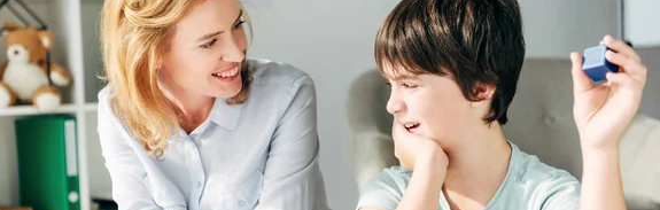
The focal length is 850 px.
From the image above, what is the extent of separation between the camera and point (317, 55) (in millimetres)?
2127

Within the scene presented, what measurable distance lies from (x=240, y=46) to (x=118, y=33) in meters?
0.21

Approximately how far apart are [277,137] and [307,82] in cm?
11

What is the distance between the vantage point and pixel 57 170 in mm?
1935

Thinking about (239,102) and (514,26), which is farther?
(239,102)

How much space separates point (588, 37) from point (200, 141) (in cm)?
125

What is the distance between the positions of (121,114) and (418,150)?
0.59m

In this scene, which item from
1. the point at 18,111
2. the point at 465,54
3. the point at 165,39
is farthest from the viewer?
the point at 18,111

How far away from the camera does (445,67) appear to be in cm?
121

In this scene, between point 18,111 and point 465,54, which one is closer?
point 465,54

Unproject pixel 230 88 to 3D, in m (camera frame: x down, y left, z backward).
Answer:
(-0.03, 0.17, -1.44)

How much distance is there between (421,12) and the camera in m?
1.23

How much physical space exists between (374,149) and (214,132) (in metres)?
0.30

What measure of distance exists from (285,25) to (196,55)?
2.37 ft

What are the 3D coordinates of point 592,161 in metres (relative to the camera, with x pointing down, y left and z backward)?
(0.07, -0.33, -1.07)

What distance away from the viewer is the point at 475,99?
1232mm

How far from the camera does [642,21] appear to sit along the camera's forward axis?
6.81ft

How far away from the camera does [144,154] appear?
1.51 meters

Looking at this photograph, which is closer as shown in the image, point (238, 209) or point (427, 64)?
point (427, 64)

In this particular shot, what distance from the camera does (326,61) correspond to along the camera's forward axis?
7.02 ft

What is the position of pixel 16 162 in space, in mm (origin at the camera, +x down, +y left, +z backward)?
(145, 793, -2150)

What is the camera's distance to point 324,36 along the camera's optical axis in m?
2.12

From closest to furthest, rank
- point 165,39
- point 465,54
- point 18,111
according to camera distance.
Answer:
point 465,54 → point 165,39 → point 18,111
